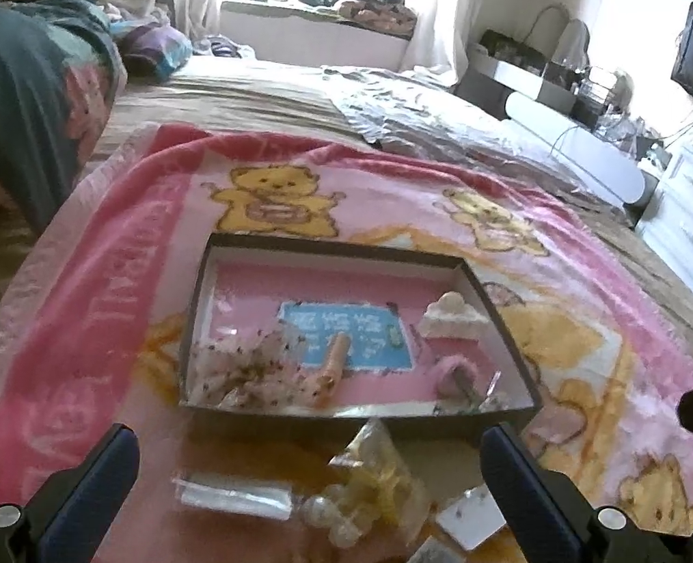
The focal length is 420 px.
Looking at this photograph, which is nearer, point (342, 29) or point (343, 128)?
point (343, 128)

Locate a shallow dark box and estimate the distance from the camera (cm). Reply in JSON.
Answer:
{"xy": [198, 316], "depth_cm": 35.7}

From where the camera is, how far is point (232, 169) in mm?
639

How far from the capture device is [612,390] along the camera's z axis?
433 millimetres

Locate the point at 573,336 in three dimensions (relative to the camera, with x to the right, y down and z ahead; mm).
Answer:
(303, 66, 497)

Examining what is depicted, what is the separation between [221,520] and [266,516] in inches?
1.38

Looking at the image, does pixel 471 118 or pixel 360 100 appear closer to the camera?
pixel 360 100

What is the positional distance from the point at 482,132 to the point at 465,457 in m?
1.23

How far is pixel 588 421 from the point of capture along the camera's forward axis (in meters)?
0.38

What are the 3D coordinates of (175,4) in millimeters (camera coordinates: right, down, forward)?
(-958, -1687, 1968)

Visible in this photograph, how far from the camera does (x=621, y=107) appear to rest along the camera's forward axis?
1886 millimetres

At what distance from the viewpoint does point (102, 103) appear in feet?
1.50

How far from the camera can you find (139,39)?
1021 mm

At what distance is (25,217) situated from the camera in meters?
0.36

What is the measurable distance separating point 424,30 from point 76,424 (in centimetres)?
304.9

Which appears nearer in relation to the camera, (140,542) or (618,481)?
(140,542)

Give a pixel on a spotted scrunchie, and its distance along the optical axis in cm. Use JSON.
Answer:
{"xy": [239, 371], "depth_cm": 30.8}

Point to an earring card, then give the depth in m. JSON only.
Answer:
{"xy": [468, 514], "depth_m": 0.262}

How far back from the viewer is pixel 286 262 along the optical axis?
46.3 cm

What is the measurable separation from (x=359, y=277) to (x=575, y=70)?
8.493ft

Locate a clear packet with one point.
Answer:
(236,494)

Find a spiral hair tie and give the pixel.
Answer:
(331, 367)
